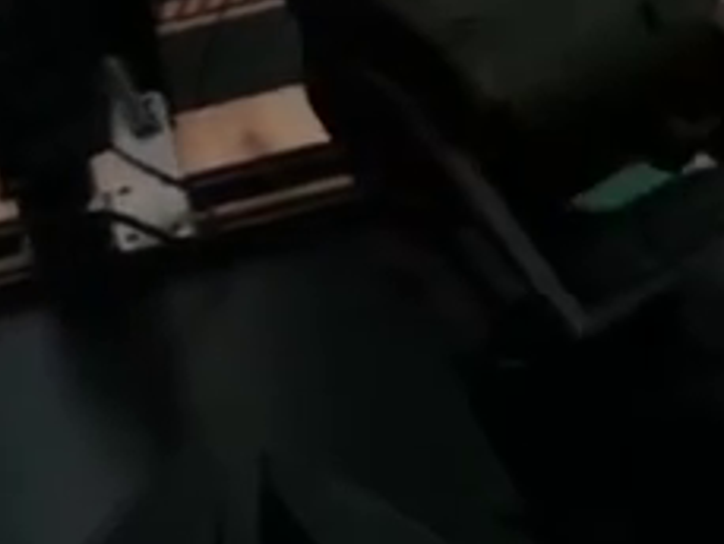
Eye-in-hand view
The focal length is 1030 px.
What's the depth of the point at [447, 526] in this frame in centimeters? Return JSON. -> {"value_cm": 51.7}
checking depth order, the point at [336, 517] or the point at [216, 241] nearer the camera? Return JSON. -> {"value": "point at [336, 517]"}
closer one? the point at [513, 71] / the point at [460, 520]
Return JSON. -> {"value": "point at [513, 71]"}
